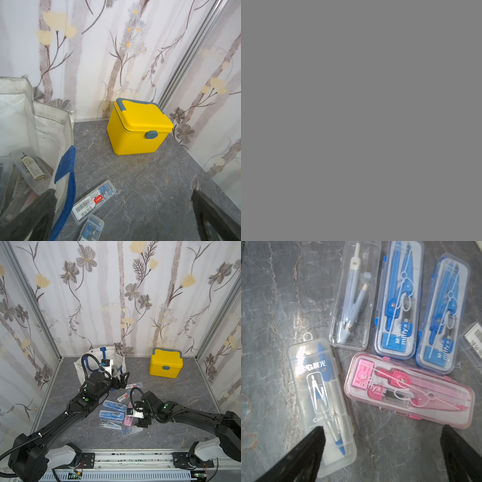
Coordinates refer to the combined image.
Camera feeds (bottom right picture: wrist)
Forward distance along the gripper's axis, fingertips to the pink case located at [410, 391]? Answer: 6.4 cm.
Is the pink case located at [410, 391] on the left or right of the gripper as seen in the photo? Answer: Right.
